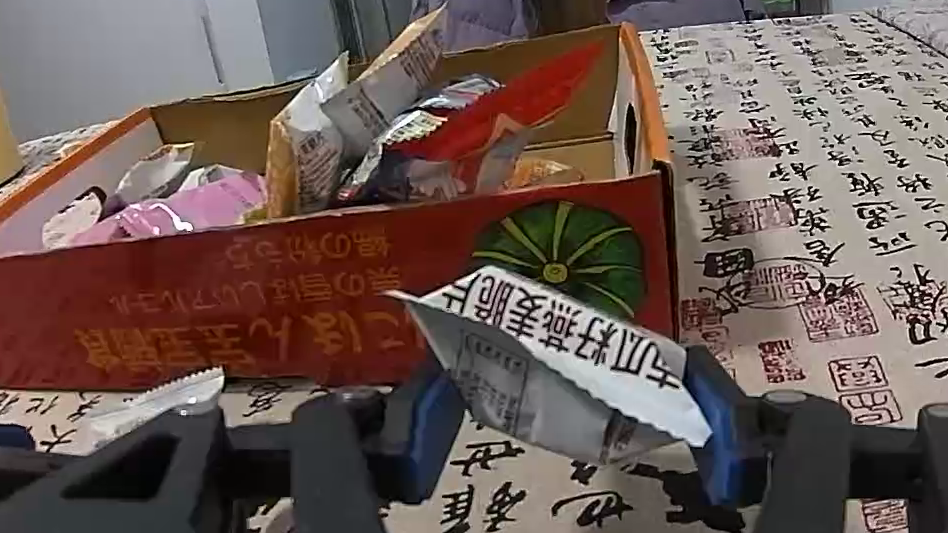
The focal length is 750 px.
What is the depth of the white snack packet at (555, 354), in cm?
12.5
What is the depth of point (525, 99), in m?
0.242
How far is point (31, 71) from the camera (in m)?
2.744
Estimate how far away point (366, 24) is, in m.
3.979
